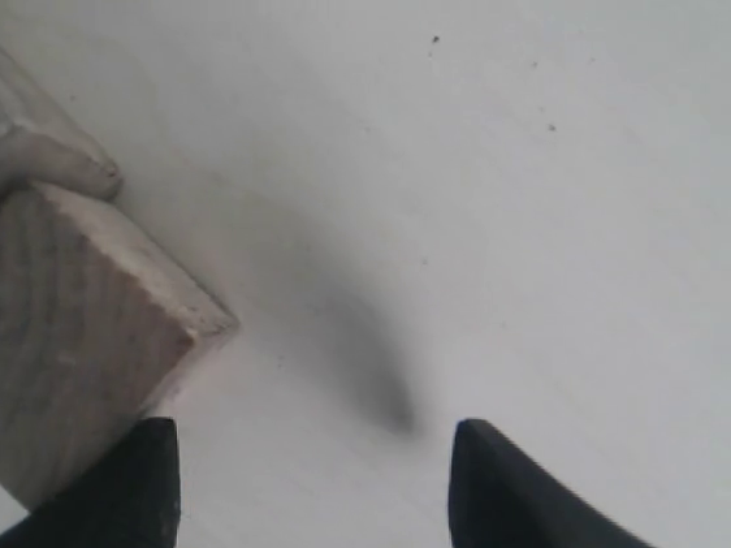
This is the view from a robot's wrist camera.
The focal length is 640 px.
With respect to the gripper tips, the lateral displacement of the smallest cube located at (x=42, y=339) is 4.3 cm left.
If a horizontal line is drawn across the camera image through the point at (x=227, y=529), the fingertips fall above it.
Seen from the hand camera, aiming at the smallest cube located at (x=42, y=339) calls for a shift up.
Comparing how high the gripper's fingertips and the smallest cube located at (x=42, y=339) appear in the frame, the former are lower.
